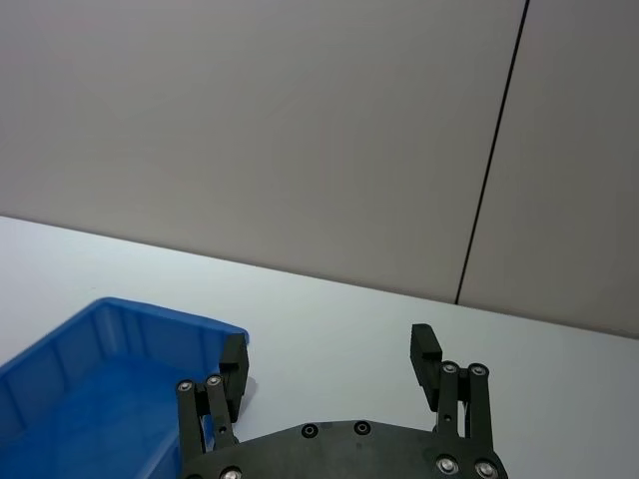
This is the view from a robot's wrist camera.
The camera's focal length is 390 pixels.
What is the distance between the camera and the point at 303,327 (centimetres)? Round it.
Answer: I'd estimate 51 centimetres.
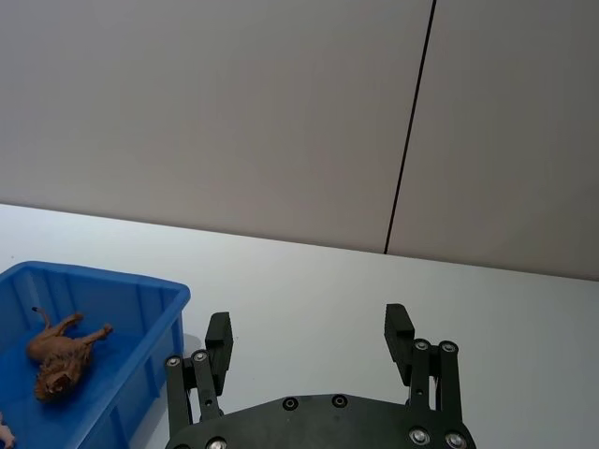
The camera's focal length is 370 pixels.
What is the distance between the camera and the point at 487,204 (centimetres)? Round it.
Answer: I'd estimate 51 centimetres.
